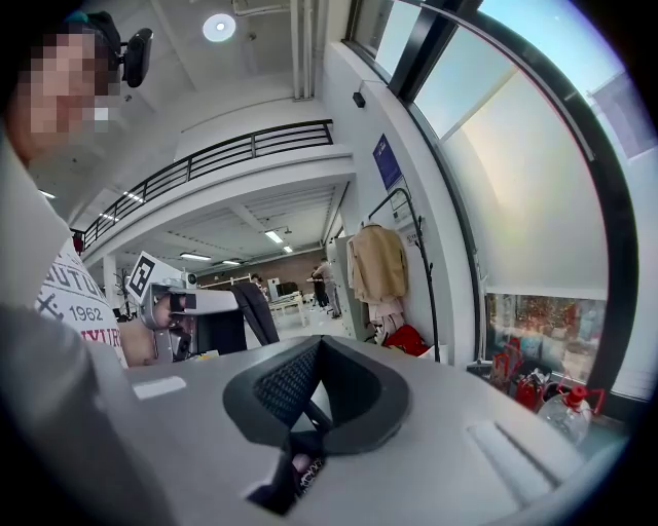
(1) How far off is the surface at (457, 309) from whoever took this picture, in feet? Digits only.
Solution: 2.9
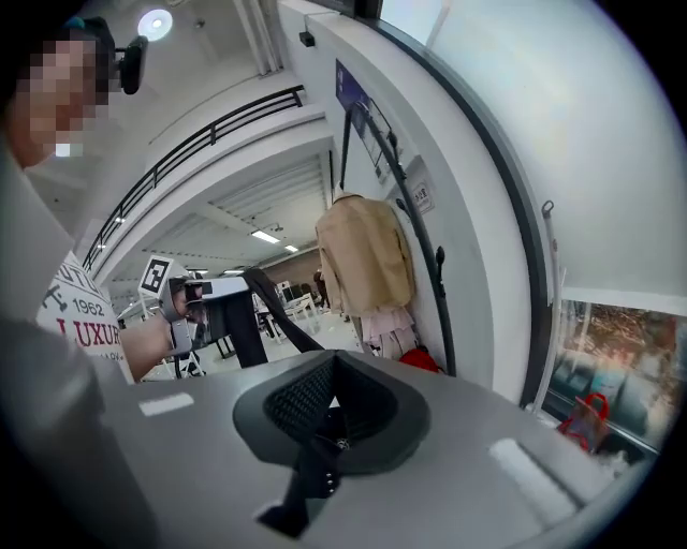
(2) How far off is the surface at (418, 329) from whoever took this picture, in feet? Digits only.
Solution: 3.7
